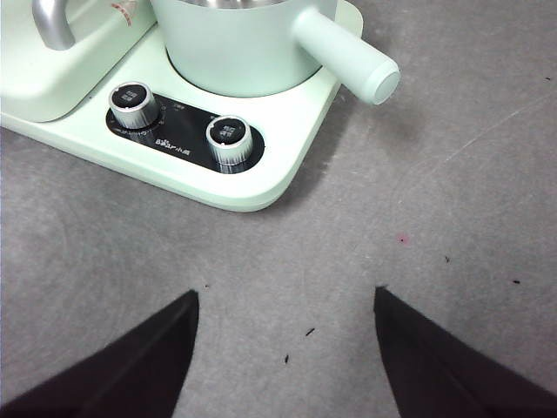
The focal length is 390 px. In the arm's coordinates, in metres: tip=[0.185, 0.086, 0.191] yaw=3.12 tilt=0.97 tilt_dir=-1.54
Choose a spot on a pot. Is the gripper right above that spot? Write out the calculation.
Pot: at (237, 48)
Spot straight below the gripper: (302, 395)
Error right in the image: about -0.042 m
Error up in the image: about 0.213 m
Image right, in the arm's axes = (cos(yaw), sin(yaw)) = (cos(3.12), sin(3.12)) = (-1.000, 0.022)
Image up, in the arm's axes = (-sin(yaw), cos(yaw)) = (-0.022, -1.000)
Move = error right * image right + error up * image up = -0.042 * (-1.000, 0.022) + 0.213 * (-0.022, -1.000) = (0.037, -0.214) m
Target = tip + move = (0.185, 0.086) + (0.037, -0.214) = (0.222, -0.128) m
Length of the move = sqrt(0.037^2 + (-0.214)^2) = 0.217 m
Lined up (within 0.02 m)? 0.217 >= 0.02, so no
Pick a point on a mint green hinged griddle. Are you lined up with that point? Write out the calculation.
Mint green hinged griddle: at (210, 112)
Spot straight below the gripper: (302, 395)
Error right in the image: about -0.071 m
Error up in the image: about 0.201 m
Image right, in the arm's axes = (cos(yaw), sin(yaw)) = (cos(3.12), sin(3.12)) = (-1.000, 0.022)
Image up, in the arm's axes = (-sin(yaw), cos(yaw)) = (-0.022, -1.000)
Move = error right * image right + error up * image up = -0.071 * (-1.000, 0.022) + 0.201 * (-0.022, -1.000) = (0.067, -0.203) m
Target = tip + move = (0.185, 0.086) + (0.067, -0.203) = (0.252, -0.117) m
Length of the move = sqrt(0.067^2 + (-0.203)^2) = 0.214 m
Lined up (within 0.02 m)? 0.214 >= 0.02, so no
